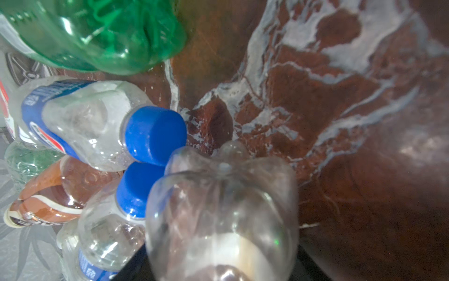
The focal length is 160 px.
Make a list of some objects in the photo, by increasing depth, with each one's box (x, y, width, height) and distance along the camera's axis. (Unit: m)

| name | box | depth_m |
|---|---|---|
| green plastic bottle | [0, 0, 186, 75] | 0.066 |
| clear bottle blue cap | [125, 106, 62, 60] | 0.079 |
| clear bottle blue cap | [116, 162, 49, 56] | 0.087 |
| brown plastic bottle | [4, 155, 119, 72] | 0.130 |

